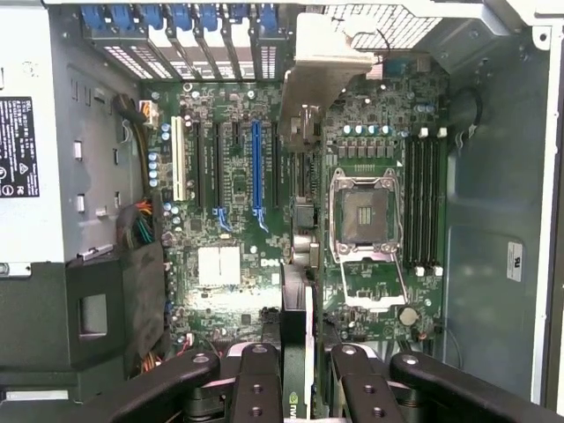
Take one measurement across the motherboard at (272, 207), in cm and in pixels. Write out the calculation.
Real size ≈ 30.3 cm
Endpoints: (163, 214), (444, 198)
Size in the image = √((444 − 163)² + (214 − 198)²) = 281 px
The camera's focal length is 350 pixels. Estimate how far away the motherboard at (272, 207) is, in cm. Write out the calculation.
Depth = focal length × real size / size in the image = 350 × 30.3 / 281 = 37.7 cm
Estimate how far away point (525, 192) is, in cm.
25.2
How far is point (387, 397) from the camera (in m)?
0.078
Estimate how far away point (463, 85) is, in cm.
33.7
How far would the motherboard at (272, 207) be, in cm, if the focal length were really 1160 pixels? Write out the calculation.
Depth = focal length × real size / size in the image = 1160 × 30.3 / 281 = 125.1 cm
